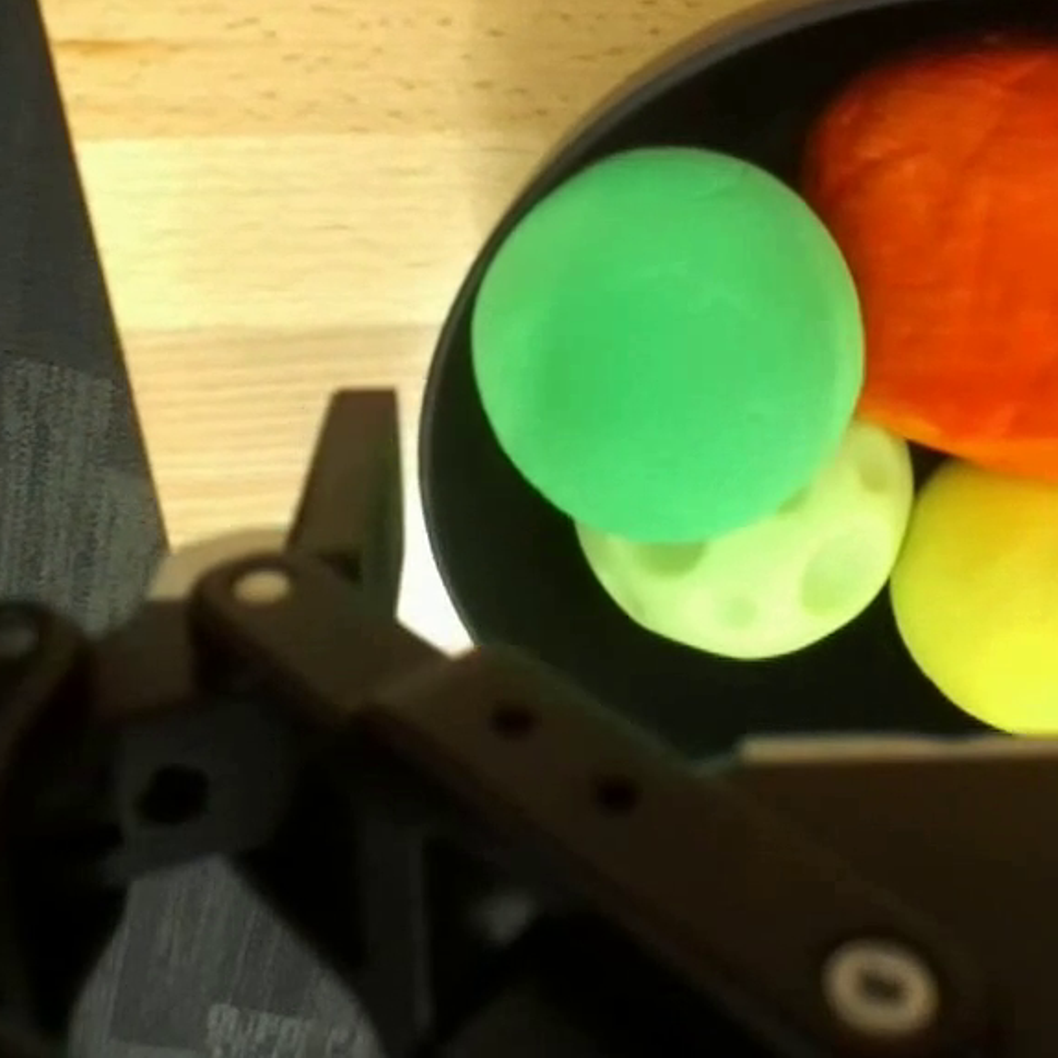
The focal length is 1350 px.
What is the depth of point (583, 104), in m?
0.26
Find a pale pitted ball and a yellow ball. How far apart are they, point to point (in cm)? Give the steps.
Pale pitted ball: at (773, 568), depth: about 23.1 cm
Yellow ball: at (1031, 605), depth: about 23.6 cm
Difference across the image: about 4.6 cm
Depth difference = 23.6 - 23.1 = 0.5 cm
Total distance = sqrt(difference across the image^2 + depth difference^2) = sqrt(4.6^2 + 0.5^2) = 4.6 cm
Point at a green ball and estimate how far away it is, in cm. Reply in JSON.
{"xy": [668, 330], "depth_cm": 18.7}
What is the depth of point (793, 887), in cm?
7.4
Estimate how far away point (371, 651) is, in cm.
10.1
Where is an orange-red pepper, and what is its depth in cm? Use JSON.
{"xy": [1049, 257], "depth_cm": 18.9}
